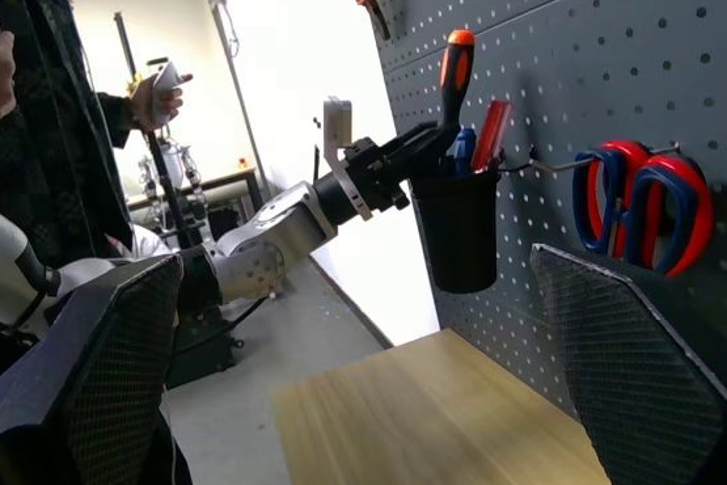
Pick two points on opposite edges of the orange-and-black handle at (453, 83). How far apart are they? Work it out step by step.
True size ≈ 7.9 cm
Endpoints: (448, 126), (461, 30)
Apparent size = √((461 − 448)² + (126 − 30)²) = 97 px
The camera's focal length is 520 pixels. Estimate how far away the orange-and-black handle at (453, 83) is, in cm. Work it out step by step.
Distance = focal length × true size ÷ apparent size = 520 × 7.9 ÷ 97 = 42.4 cm
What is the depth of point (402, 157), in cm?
44.9
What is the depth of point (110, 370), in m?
0.07
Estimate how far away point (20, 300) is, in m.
0.41
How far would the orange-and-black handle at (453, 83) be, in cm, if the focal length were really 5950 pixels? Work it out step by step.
Distance = focal length × true size ÷ apparent size = 5950 × 7.9 ÷ 97 = 484.6 cm
